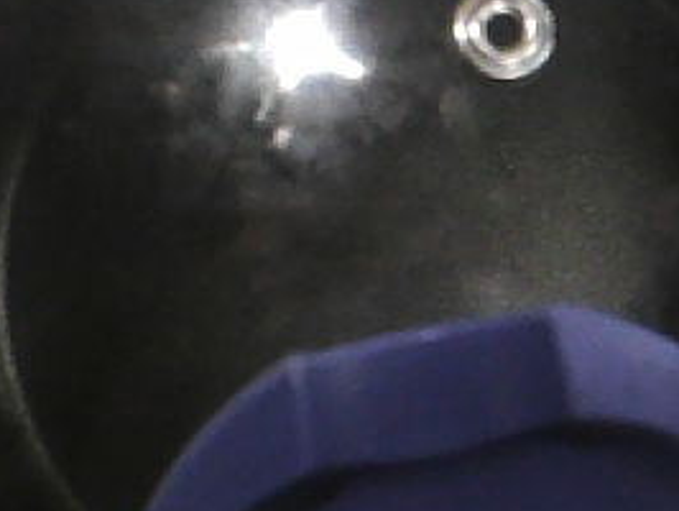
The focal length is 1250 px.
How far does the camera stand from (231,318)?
0.767 ft

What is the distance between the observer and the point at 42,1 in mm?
168

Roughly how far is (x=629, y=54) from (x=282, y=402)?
0.482 feet

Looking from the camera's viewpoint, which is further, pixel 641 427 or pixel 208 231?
pixel 208 231

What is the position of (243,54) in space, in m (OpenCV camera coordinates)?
(-0.017, -0.036, 0.226)

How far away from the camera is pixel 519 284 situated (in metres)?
0.232

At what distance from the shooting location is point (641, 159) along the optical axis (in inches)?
9.01

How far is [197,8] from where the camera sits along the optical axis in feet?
0.728

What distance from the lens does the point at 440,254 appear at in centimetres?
23.2

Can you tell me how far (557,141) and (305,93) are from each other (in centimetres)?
4.7

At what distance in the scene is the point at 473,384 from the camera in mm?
100

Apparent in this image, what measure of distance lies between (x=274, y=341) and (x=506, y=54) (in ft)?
0.223

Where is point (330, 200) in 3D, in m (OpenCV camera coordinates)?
(-0.002, -0.010, 0.231)

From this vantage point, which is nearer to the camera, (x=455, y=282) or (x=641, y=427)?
(x=641, y=427)

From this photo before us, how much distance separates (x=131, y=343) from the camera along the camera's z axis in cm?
23.4

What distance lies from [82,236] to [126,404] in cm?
3.3

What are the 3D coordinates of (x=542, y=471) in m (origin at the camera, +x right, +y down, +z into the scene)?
(0.017, 0.018, 0.102)

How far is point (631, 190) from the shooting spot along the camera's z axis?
0.230 metres

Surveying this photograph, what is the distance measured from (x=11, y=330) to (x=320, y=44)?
0.250ft
